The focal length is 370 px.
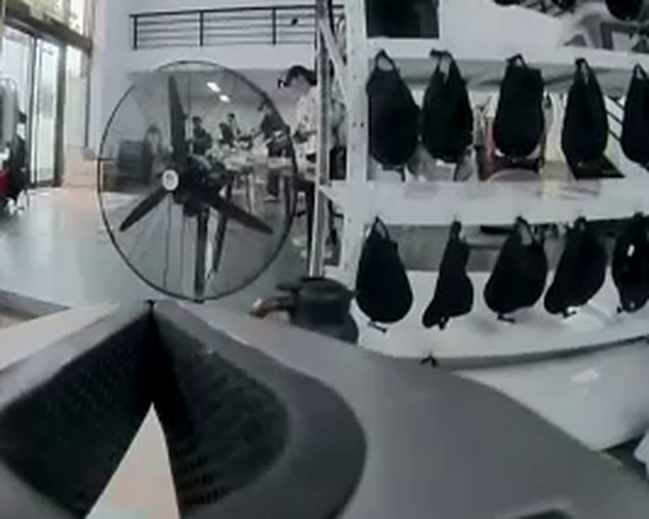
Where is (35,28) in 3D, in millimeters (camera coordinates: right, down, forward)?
(-3612, -2884, 3081)

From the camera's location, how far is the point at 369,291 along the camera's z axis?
1.030m

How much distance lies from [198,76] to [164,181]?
365 millimetres

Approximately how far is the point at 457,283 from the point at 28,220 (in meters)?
3.587

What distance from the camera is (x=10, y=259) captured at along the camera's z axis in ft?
6.473

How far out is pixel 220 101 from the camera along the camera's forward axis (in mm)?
1047

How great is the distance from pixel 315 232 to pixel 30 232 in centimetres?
255.6

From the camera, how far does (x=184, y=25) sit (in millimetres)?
5218

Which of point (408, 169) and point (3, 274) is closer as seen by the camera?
point (408, 169)

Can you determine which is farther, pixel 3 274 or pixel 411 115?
pixel 3 274

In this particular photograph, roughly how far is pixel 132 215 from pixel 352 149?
77.1cm

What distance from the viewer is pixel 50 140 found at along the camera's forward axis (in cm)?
405.0

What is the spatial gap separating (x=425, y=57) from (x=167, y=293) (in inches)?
42.17

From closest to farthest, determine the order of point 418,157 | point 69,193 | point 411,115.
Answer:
point 411,115, point 418,157, point 69,193

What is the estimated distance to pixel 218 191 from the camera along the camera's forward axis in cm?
113.7

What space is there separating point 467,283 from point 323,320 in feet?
1.825

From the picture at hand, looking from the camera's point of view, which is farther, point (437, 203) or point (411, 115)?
point (437, 203)

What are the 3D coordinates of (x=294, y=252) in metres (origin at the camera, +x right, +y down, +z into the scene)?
(-0.246, -0.057, 3.215)

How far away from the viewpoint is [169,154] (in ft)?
3.621

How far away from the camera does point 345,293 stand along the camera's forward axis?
2.076ft

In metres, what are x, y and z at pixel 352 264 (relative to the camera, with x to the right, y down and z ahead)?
(0.073, 0.013, 1.064)

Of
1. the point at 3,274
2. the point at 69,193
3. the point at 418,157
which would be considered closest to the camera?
the point at 418,157

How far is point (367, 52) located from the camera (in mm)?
906
